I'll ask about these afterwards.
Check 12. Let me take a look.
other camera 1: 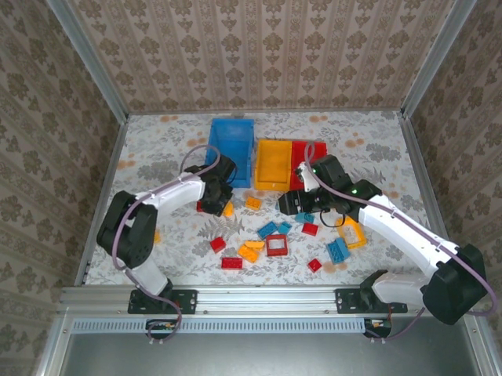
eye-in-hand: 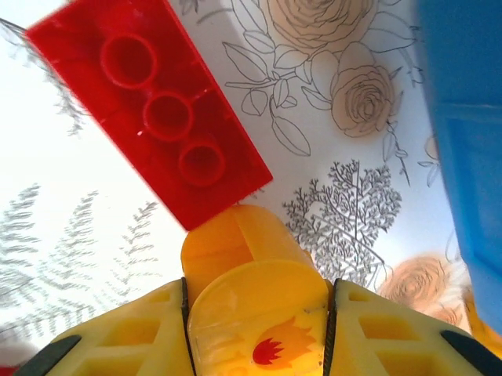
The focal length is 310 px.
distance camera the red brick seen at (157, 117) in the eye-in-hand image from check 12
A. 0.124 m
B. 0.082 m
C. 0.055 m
B. 0.082 m
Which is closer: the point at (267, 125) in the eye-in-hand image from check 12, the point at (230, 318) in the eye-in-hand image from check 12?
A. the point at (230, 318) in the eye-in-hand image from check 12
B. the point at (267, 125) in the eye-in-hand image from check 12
A. the point at (230, 318) in the eye-in-hand image from check 12
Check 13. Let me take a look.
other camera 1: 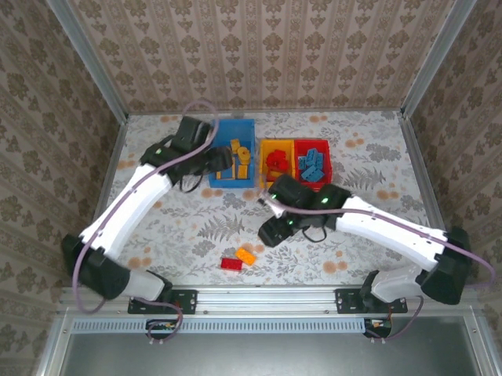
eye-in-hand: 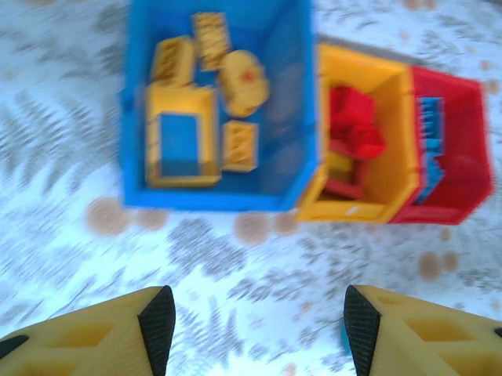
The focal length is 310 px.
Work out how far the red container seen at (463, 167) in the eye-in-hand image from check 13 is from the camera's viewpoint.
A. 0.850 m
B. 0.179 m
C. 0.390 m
C. 0.390 m
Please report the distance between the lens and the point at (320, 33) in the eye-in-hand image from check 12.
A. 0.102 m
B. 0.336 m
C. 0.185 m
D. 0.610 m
A. 0.102 m
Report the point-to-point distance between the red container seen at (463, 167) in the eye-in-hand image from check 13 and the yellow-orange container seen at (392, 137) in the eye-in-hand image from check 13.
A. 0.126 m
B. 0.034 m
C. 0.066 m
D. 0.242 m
A. 0.126 m
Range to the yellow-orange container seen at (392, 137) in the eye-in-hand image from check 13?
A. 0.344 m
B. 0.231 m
A. 0.344 m
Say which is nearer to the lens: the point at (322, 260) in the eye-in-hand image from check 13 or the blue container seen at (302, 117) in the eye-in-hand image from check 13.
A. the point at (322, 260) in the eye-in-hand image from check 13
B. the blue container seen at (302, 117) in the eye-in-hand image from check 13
B. the blue container seen at (302, 117) in the eye-in-hand image from check 13
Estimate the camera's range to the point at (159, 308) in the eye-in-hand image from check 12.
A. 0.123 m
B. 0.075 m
B. 0.075 m
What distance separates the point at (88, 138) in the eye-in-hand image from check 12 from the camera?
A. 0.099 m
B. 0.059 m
A. 0.099 m
